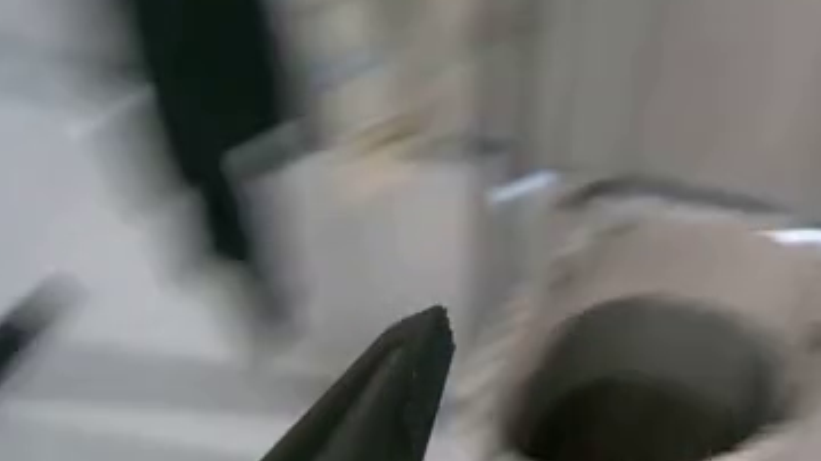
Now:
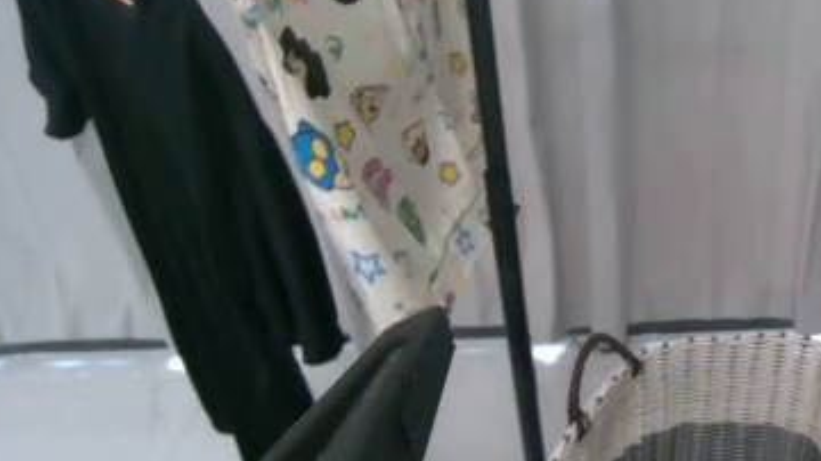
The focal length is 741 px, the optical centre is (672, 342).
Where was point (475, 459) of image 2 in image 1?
[420, 286]
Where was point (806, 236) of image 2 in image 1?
[800, 125]
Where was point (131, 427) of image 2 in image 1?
[47, 180]
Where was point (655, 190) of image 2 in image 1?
[656, 41]
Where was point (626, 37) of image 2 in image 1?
out of view
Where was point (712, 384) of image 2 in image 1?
[680, 263]
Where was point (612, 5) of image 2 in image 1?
out of view
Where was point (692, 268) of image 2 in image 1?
[676, 133]
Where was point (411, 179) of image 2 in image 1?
out of view
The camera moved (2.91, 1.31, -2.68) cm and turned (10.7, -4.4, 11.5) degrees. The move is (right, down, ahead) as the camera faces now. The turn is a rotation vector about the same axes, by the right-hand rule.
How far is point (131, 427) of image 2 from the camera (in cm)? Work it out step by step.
In image 1: (47, 180)
Lens distortion: too large to triangulate
Depth ≈ 143.7 cm
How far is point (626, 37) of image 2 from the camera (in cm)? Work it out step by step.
In image 1: out of view, so can't triangulate
Depth ≈ 136.8 cm
